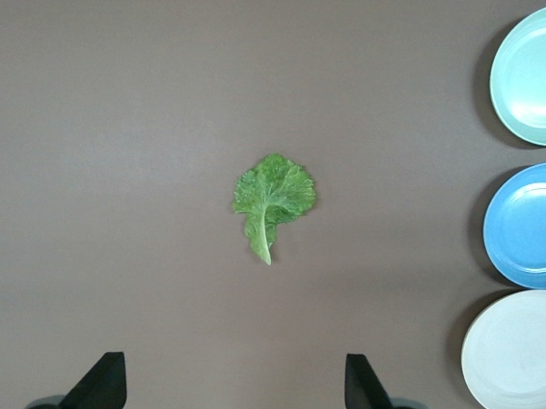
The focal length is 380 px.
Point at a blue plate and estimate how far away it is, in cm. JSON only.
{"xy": [530, 224], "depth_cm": 58.7}
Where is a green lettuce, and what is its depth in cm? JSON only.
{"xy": [273, 195], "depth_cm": 59.1}
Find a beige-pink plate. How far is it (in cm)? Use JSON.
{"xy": [516, 355], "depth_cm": 61.5}
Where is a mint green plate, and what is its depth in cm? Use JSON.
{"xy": [530, 74], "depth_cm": 55.3}
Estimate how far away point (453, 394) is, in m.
0.637
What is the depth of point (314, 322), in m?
0.634
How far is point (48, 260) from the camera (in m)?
0.644
